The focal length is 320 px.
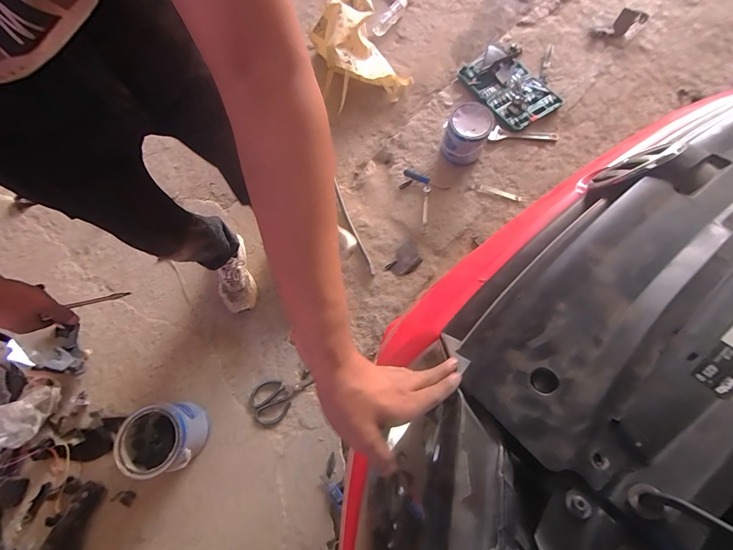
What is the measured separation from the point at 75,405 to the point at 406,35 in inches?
75.89

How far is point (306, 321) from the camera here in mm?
254

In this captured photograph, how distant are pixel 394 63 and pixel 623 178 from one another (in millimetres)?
1279

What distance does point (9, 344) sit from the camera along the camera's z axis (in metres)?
0.890

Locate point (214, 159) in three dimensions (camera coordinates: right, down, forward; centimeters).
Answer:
(-29.2, -22.2, 61.0)

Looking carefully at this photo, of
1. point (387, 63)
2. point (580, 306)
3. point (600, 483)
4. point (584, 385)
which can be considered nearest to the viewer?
point (600, 483)

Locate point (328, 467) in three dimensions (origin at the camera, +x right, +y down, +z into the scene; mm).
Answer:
(-108, 544, 896)

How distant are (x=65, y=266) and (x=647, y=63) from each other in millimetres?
2679

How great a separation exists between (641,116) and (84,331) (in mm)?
2335

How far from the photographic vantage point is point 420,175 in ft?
4.026

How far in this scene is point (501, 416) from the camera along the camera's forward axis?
0.315 metres

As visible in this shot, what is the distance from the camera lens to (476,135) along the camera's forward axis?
3.633 feet

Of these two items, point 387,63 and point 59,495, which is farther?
point 387,63

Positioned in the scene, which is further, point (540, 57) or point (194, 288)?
point (540, 57)

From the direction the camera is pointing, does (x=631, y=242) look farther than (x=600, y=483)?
Yes

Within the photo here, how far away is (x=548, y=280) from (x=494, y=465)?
220 mm

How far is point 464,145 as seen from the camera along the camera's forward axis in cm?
117.1

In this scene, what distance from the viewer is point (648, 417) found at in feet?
0.973

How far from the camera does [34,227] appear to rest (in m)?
1.090

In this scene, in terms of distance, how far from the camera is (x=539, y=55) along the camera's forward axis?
58.80 inches

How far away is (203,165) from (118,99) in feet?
2.807

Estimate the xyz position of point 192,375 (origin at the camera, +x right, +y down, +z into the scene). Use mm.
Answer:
(-525, 304, 957)

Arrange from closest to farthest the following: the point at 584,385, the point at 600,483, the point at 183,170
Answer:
the point at 600,483
the point at 584,385
the point at 183,170
